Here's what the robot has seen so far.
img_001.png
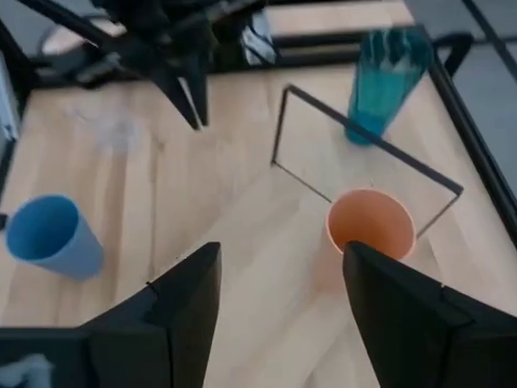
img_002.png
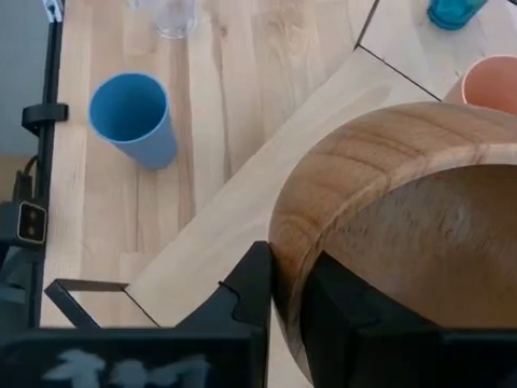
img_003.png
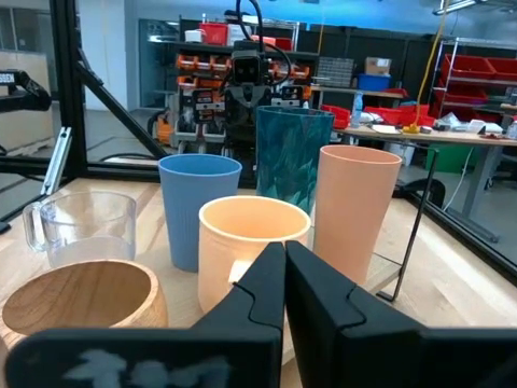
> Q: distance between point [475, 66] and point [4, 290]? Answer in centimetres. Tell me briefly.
My estimate is 530.5 cm.
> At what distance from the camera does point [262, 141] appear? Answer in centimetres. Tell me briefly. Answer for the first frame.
Point [262, 141] sits about 55.9 cm away.
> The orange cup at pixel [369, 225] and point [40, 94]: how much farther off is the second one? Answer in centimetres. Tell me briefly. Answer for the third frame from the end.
Approximately 25.7 cm.
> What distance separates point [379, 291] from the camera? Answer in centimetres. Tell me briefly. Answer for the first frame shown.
It's 8.2 cm away.
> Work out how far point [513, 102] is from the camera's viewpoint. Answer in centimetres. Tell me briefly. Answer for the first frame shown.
Maybe 172.2 cm.
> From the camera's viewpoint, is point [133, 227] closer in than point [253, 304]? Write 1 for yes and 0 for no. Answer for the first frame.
0
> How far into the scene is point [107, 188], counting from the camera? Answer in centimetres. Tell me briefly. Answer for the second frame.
I'd estimate 43.0 cm.
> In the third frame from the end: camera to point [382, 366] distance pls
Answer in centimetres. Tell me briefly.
The depth is 8.2 cm.
